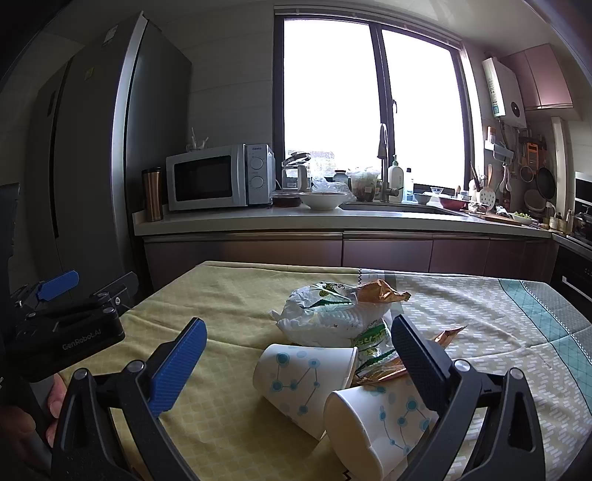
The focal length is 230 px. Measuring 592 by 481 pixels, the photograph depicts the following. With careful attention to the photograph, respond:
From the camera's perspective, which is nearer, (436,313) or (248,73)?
(436,313)

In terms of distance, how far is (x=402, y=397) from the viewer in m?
0.130

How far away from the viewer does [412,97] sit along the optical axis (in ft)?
3.629

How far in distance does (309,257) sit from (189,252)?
15.86 inches

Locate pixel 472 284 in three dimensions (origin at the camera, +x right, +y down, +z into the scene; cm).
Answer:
(36.5, 5.9, 37.0)

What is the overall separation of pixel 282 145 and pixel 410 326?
131.8 centimetres

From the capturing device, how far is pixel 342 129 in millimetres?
1195

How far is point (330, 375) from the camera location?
0.162 m

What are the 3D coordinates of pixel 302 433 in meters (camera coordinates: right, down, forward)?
(0.004, 0.151, 0.151)

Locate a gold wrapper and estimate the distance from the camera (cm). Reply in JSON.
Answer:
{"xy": [381, 294], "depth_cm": 25.9}

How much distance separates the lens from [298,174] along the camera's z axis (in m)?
1.026

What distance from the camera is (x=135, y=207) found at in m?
0.696

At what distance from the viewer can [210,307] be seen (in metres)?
0.343

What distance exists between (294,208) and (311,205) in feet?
0.226

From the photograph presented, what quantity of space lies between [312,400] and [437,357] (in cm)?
11.9

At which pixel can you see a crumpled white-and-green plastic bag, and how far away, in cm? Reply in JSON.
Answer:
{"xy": [326, 315], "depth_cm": 23.4}

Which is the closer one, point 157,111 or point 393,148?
point 157,111

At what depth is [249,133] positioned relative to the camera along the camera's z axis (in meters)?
1.089

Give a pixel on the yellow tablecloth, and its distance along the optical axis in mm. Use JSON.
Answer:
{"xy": [222, 303], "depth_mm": 356}

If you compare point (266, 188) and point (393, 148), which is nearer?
point (266, 188)
